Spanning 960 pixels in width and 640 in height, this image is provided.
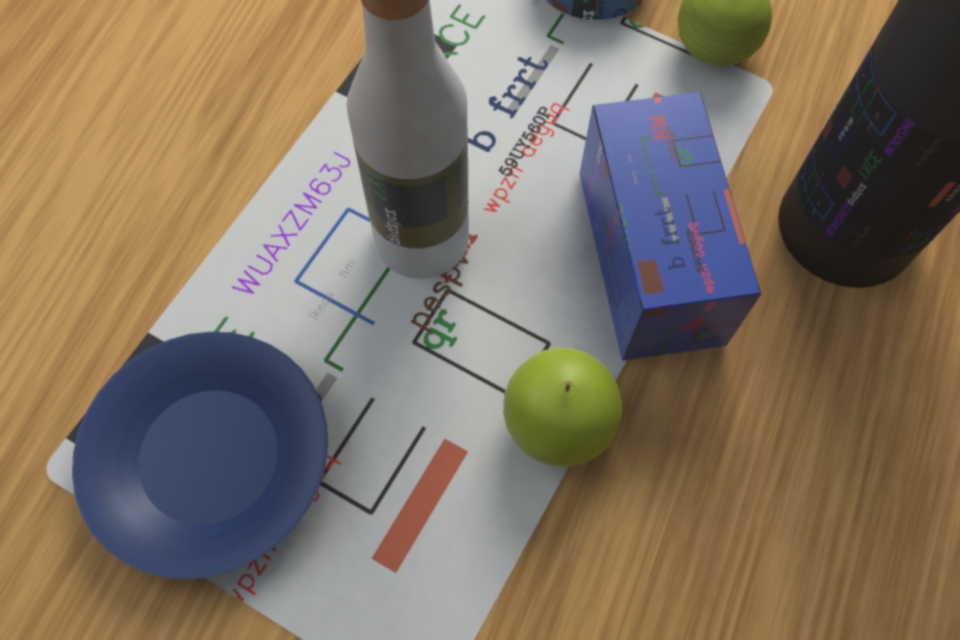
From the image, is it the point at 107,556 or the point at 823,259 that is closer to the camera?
the point at 107,556

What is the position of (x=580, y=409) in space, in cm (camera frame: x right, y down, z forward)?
(5.2, 4.6, 48.1)

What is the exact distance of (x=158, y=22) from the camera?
65.5cm

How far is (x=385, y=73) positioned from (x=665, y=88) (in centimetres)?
27.9

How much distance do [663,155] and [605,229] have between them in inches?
2.17

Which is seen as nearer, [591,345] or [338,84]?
[591,345]

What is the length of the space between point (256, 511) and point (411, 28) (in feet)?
0.898

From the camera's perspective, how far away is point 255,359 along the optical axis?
0.537 meters

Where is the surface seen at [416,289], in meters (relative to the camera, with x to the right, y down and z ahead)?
(-0.039, -0.019, 0.572)

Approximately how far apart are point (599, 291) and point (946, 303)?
8.42 inches

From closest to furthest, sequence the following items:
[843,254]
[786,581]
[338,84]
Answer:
[786,581] < [843,254] < [338,84]

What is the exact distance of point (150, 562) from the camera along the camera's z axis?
1.603 ft

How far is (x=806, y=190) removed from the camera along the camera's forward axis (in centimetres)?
54.4

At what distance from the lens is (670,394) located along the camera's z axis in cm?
54.7

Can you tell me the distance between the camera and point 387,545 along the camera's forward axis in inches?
20.09

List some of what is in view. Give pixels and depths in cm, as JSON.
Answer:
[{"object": "plate", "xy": [200, 455], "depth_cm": 52.6}]

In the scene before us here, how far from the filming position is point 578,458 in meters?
0.493

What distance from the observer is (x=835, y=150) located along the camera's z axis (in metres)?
0.501
